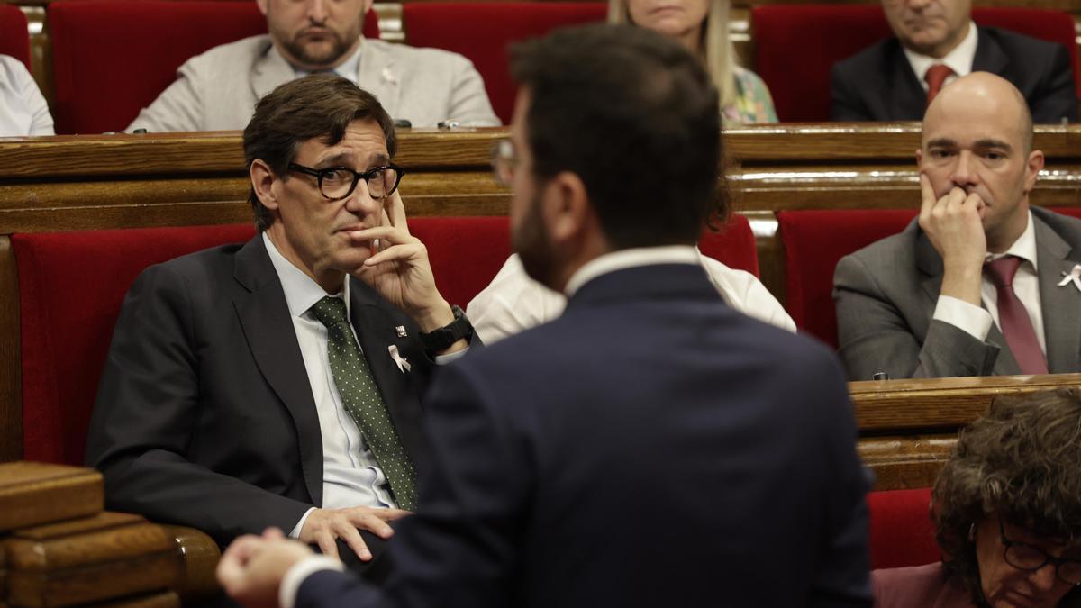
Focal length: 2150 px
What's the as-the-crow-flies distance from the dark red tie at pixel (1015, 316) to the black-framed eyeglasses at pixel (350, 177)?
about 114 cm
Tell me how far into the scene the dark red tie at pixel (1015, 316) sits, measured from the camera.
about 345 cm
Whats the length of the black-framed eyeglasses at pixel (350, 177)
about 16 cm
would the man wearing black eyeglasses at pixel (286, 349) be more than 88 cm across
nope
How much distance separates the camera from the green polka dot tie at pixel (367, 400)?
about 292 cm
